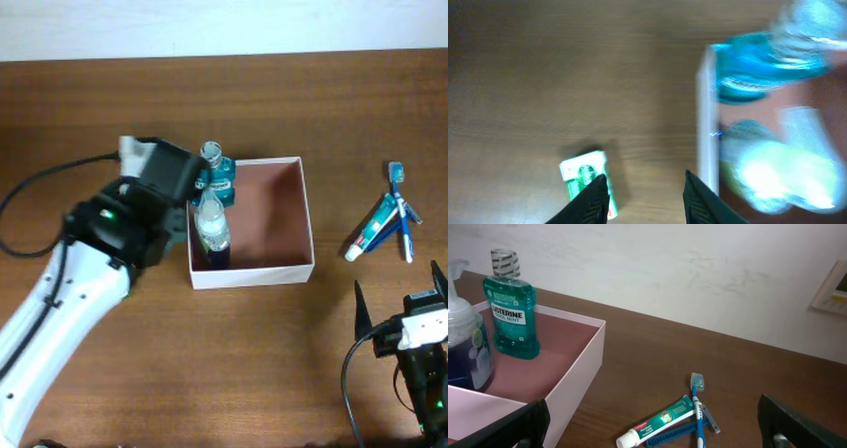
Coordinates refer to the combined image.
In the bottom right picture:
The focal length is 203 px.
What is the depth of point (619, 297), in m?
0.632
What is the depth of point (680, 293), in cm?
59.5
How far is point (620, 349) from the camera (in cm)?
44.6
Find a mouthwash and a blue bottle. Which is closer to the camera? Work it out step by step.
Mouthwash: pixel (510, 311), depth ≈ 30.7 cm
Blue bottle: pixel (463, 351), depth ≈ 23.3 cm
Compare the depths: 23.3 < 30.7
Answer: blue bottle
